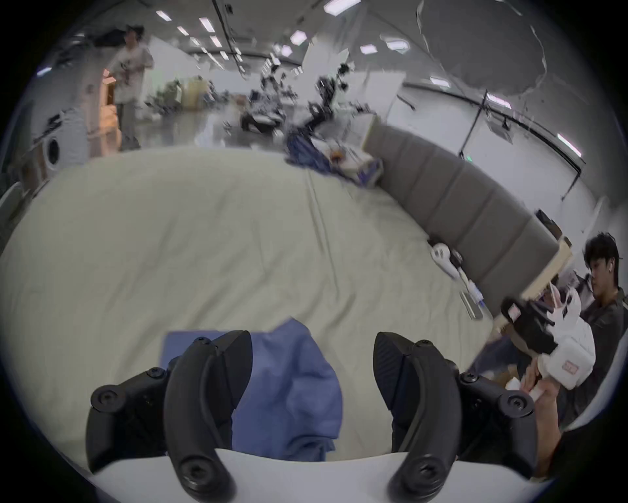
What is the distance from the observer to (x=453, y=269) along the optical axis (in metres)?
0.511

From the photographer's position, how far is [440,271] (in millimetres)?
518

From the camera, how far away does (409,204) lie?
78.0cm

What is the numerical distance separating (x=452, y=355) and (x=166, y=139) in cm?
415.3

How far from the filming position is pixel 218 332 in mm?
216

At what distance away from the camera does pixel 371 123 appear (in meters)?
0.925

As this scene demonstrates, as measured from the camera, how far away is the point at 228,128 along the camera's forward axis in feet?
10.478

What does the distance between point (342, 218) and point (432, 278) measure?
326 mm

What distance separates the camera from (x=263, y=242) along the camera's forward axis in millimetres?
372

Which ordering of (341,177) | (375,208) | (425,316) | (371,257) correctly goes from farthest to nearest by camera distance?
1. (341,177)
2. (375,208)
3. (371,257)
4. (425,316)

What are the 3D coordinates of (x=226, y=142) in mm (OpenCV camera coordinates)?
(-1379, -1725, 2399)

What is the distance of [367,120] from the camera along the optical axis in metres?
2.385

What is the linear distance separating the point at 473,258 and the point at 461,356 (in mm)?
400

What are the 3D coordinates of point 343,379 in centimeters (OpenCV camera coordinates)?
(4.1, 17.9, 22.0)

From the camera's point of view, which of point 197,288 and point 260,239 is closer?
point 197,288

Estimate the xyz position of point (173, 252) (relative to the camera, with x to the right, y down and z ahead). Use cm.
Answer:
(-25.8, 0.1, 27.7)

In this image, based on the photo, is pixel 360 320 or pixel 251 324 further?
pixel 360 320

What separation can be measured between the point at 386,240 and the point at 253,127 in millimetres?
3875

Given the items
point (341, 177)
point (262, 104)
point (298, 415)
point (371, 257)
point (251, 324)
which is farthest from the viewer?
point (262, 104)

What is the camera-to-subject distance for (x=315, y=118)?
211.4cm

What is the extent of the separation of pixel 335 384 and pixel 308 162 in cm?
87.8

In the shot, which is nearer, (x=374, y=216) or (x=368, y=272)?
(x=368, y=272)

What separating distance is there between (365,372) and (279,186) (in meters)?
0.565
